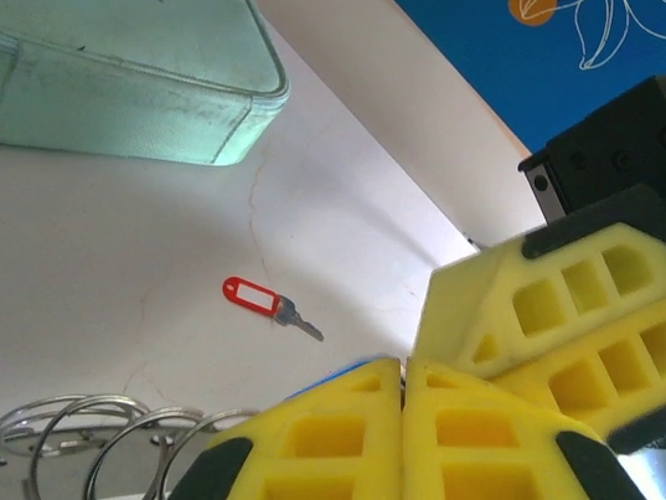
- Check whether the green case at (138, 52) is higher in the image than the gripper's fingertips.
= yes
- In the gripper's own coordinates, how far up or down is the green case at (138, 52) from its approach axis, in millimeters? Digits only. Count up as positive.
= +21
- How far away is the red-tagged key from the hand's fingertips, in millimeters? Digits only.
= 311
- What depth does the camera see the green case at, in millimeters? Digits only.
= 329
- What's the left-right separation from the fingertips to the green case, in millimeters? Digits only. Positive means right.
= -179
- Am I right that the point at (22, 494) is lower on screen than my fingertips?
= yes
